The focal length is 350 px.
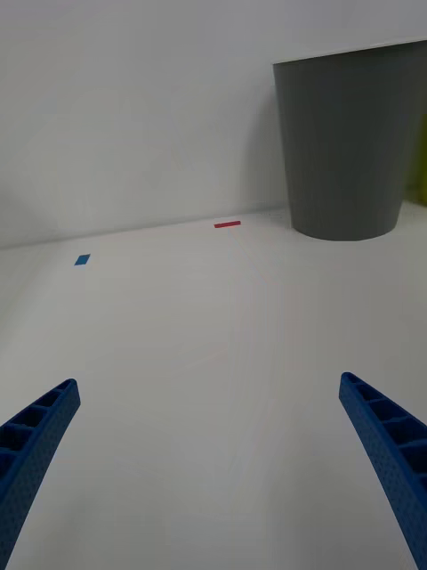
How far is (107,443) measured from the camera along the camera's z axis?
257 mm

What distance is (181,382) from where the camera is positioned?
0.301 m

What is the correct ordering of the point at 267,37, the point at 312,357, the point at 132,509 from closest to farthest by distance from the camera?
the point at 132,509 < the point at 312,357 < the point at 267,37

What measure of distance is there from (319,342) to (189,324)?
5.23 inches

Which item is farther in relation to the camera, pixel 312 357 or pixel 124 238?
pixel 124 238

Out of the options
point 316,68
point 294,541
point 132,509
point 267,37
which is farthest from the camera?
point 267,37

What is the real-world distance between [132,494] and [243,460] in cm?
7.5

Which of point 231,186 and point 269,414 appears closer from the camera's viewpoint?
point 269,414

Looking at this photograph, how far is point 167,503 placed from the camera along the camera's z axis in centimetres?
21.4

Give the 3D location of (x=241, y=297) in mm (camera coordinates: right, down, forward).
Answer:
(34, 12, 406)

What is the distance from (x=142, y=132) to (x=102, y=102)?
7.1cm

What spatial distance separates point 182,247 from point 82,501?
0.384 metres

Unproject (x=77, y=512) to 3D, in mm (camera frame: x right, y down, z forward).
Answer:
(-84, 141, 216)

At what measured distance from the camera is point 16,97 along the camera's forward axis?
0.522 m

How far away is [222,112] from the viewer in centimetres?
55.5

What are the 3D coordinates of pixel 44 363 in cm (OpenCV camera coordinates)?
(-16.7, 7.7, 34.6)

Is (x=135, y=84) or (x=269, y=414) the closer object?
(x=269, y=414)

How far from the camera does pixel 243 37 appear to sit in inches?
20.03

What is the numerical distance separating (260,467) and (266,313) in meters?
0.171

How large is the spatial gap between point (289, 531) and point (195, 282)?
0.297 meters

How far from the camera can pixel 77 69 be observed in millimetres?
511

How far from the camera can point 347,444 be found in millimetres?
233

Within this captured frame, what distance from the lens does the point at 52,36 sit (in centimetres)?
48.9
